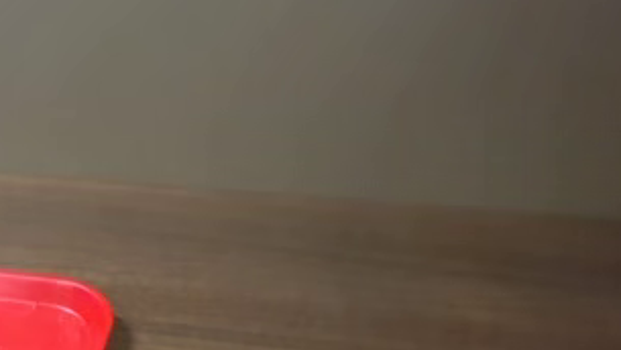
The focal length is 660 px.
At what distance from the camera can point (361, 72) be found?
0.59 meters

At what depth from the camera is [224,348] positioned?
0.40 m

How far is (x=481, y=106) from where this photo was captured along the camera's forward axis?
0.61 metres

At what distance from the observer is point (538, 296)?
0.52 meters

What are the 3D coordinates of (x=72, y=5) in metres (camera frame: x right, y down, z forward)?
(-0.201, -0.145, 0.538)

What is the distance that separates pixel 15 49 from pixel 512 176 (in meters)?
0.46

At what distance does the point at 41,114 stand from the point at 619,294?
19.38 inches

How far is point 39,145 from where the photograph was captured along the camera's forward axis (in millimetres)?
581

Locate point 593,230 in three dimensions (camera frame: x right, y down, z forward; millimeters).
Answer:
(246, 51, 642)

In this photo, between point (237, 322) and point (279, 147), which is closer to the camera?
point (237, 322)

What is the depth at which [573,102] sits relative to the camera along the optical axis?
24.26 inches

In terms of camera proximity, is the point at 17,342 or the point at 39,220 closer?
the point at 17,342

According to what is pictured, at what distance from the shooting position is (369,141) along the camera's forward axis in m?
0.61

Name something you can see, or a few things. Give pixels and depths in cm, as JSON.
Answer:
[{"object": "tray", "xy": [55, 348], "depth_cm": 36.8}]

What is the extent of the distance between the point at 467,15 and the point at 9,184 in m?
0.42

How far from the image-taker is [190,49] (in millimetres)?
563

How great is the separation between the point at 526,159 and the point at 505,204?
0.04 m

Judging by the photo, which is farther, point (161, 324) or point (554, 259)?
point (554, 259)
